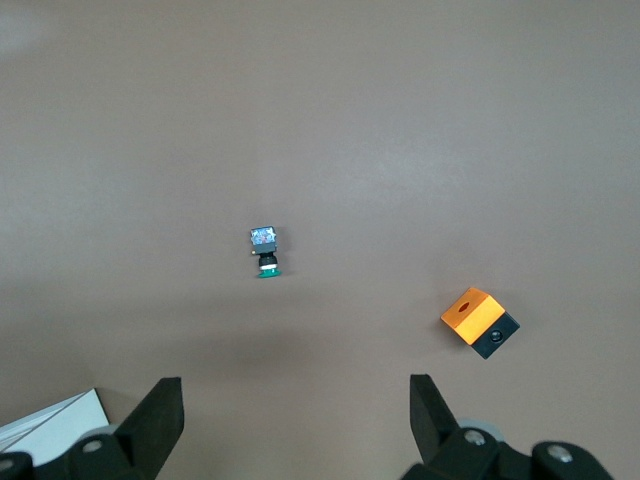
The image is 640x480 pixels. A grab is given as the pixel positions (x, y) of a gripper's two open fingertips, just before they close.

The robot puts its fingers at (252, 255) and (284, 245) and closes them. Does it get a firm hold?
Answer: Yes

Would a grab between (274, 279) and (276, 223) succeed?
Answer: Yes

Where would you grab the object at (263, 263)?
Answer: [[250, 253], [283, 249]]

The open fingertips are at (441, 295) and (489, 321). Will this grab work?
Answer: No

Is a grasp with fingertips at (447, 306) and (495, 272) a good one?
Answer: No

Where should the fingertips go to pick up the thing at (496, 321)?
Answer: [[452, 337], [499, 301]]

